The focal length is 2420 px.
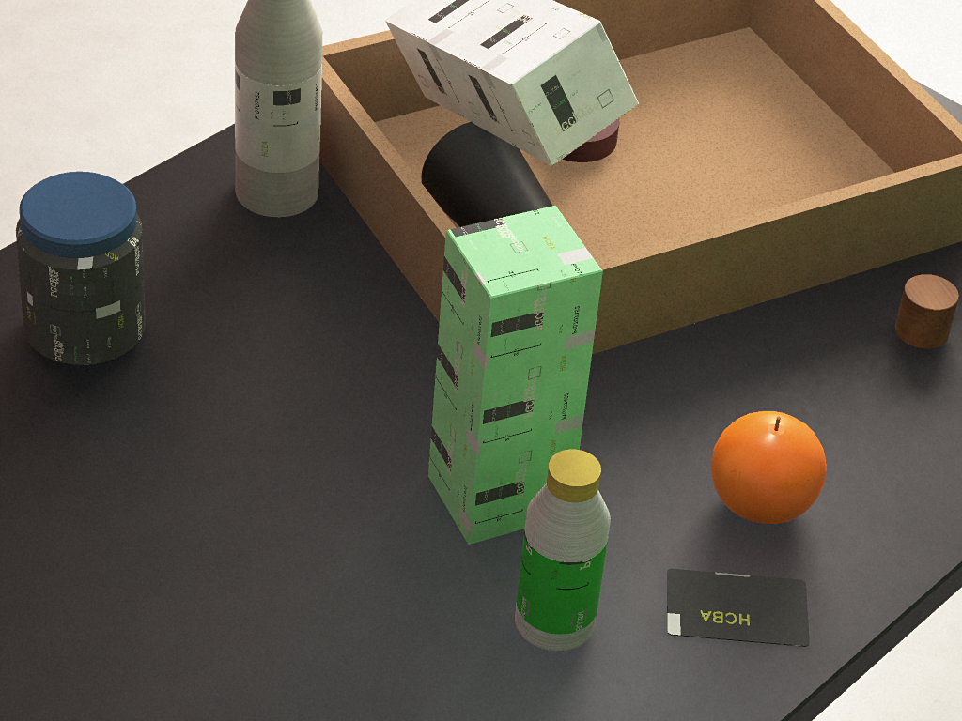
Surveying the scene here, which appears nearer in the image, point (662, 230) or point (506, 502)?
point (506, 502)

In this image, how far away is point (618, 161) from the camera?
1.79 meters

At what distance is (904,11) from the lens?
3.16m

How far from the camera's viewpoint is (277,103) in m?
1.65

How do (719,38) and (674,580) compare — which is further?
(719,38)

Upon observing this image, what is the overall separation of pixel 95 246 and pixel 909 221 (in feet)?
1.89

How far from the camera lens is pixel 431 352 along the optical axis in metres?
1.63

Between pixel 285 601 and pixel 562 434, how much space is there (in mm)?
195

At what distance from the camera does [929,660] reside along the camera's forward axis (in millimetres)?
2330

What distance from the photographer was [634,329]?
164.0 centimetres

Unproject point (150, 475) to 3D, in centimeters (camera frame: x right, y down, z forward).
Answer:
(-20.8, 7.3, 152.3)

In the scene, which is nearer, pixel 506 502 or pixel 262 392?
pixel 506 502

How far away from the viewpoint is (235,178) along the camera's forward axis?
1.73 meters

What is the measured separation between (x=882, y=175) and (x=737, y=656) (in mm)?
498

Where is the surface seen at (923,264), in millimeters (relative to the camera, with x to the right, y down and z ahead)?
(317, -69, 1730)

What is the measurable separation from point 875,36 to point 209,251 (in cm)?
162.6

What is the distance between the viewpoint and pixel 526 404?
143.2 centimetres
